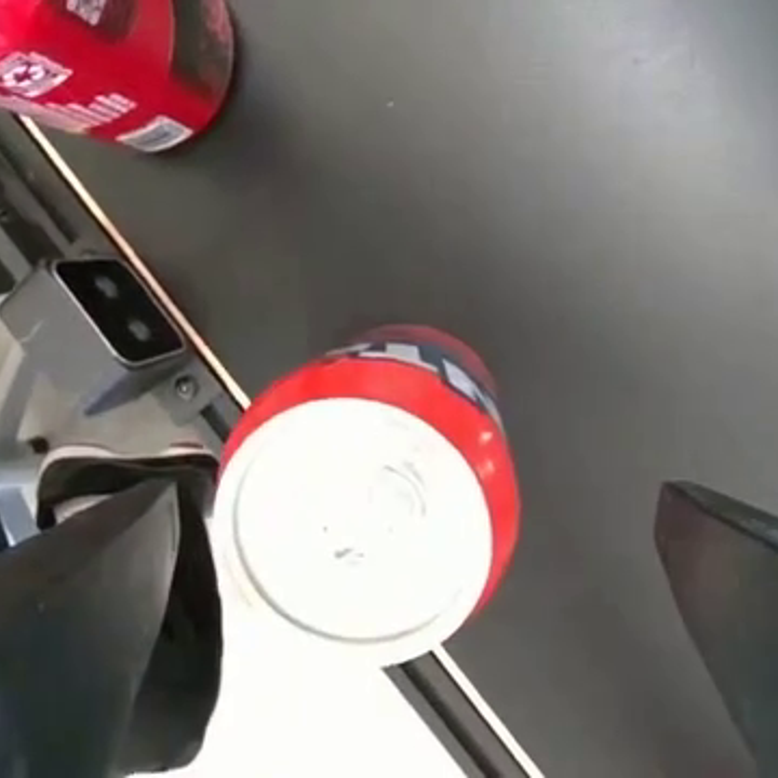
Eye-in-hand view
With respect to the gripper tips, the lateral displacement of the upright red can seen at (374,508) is 7 mm left.
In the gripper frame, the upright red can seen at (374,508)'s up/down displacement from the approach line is 9 mm down.
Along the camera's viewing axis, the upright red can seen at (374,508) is 126 mm out.
